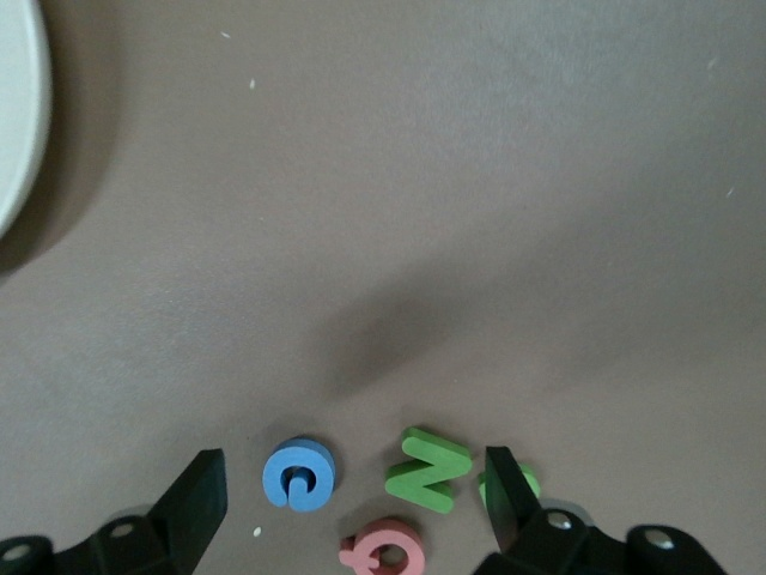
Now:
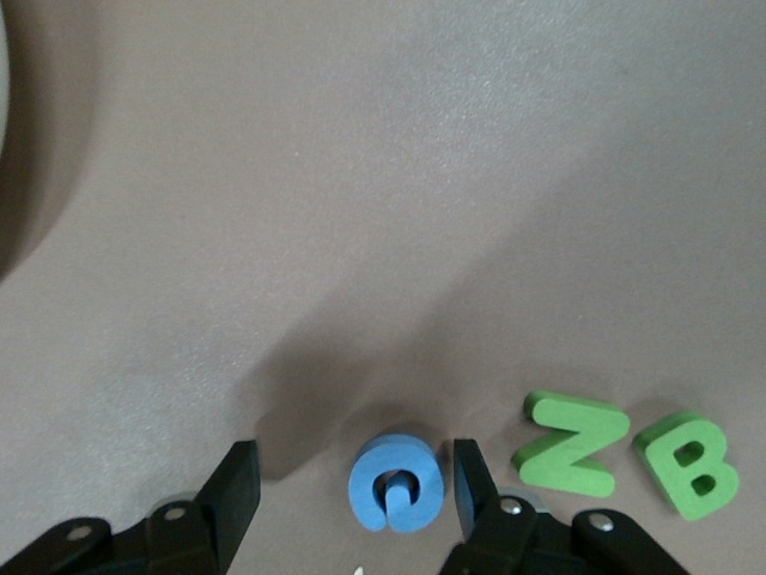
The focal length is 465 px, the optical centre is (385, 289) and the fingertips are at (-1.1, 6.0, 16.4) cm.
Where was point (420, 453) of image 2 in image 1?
[320, 458]
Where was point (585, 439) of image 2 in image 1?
[437, 470]
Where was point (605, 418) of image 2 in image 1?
[454, 459]
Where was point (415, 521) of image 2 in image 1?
[308, 505]
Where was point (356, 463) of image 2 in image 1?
[272, 455]
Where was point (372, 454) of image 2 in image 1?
[285, 452]
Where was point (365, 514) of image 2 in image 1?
[272, 493]
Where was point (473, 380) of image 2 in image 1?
[366, 411]
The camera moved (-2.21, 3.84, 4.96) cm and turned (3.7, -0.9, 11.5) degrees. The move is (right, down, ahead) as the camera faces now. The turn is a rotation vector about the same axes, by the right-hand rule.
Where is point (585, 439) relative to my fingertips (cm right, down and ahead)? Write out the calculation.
In image 1: (437, 470)
Lens distortion: small
Corrected for the turn = (437, 470) rotated by (-3.7, 0.9, -11.5) degrees = (485, 490)
Parallax in x = 485 - 585 = -100 px
Pixels from centre = 485 - 385 = 100 px
Depth = (focal length * move right - pixels from centre * move ahead) / parallax = (465 * (-2.21) - 100 * 4.96) / (-100) = (-1027.65 - 496) / (-100) = -1523.65 / (-100) = 15.2 cm
Right of the camera = (x - centre x) * depth / focal length = (585 - 385) * 15.2 / 465 = 6.5 cm
Down from the camera = (y - centre y) * depth / focal length = (439 - 289) * 15.2 / 465 = 4.9 cm
Offset = (right, down, depth) - fingertips = (6.5, 4.9, 15.2) - (-1.1, 6.0, 16.4) = (7.6, -1.1, -1.2) cm
Between the fingers? no
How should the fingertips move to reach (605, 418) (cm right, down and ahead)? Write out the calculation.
In image 1: (454, 459)
Lens distortion: small
Corrected for the turn = (454, 459) rotated by (-3.7, 0.9, -11.5) degrees = (500, 476)
Parallax in x = 500 - 605 = -105 px
Pixels from centre = 500 - 385 = 115 px
Depth = (focal length * move right - pixels from centre * move ahead) / parallax = (465 * (-2.21) - 115 * 4.96) / (-105) = (-1027.65 - 570.4) / (-105) = -1598.05 / (-105) = 15.2 cm
Right of the camera = (x - centre x) * depth / focal length = (605 - 385) * 15.2 / 465 = 7.2 cm
Down from the camera = (y - centre y) * depth / focal length = (418 - 289) * 15.2 / 465 = 4.2 cm
Offset = (right, down, depth) - fingertips = (7.2, 4.2, 15.2) - (-1.1, 6.0, 16.4) = (8.3, -1.8, -1.2) cm
Between the fingers? no
